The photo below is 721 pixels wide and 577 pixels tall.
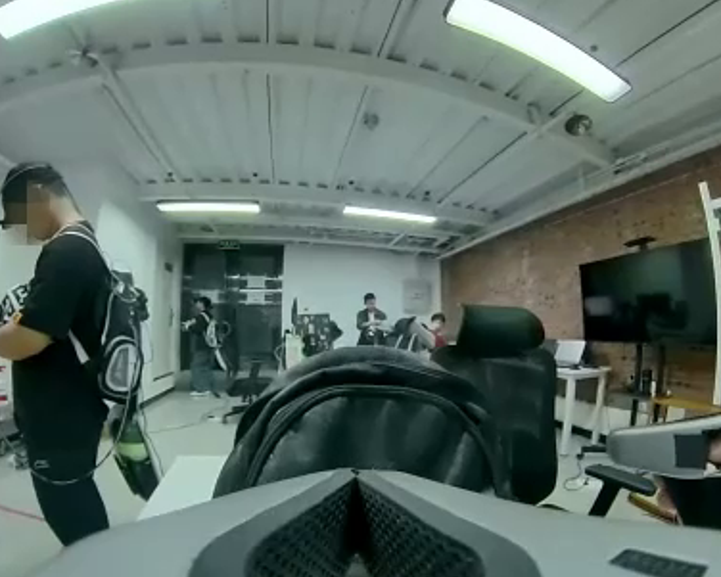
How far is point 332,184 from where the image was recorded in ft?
11.858

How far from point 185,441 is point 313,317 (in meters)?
1.926

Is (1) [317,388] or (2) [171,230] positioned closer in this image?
(1) [317,388]

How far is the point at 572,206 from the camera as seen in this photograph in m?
2.876

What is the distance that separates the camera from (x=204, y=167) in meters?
3.008

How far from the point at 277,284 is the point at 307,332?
3092 millimetres

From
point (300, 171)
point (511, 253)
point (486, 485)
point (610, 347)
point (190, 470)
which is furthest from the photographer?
point (511, 253)

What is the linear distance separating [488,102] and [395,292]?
346.9cm

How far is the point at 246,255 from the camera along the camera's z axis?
4710mm

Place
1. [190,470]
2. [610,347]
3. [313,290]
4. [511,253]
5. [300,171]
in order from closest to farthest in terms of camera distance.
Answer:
[190,470] → [610,347] → [300,171] → [511,253] → [313,290]

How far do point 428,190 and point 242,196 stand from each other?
2.320 m

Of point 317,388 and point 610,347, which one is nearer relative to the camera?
point 317,388

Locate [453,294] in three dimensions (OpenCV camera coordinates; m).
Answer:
(1.681, 0.084, 5.159)

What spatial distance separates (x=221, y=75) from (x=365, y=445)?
8.322 feet

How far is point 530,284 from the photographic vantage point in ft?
11.338

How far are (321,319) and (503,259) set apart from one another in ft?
10.673

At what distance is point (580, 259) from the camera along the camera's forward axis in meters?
2.752

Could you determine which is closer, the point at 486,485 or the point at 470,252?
the point at 486,485

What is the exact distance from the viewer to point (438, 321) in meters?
3.992

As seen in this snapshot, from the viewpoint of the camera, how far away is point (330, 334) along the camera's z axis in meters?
1.736

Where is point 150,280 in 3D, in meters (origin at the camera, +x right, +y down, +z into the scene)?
(-2.859, -0.178, 3.473)

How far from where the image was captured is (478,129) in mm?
2431

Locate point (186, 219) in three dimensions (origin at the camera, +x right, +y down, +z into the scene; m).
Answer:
(-2.560, -1.089, 3.952)
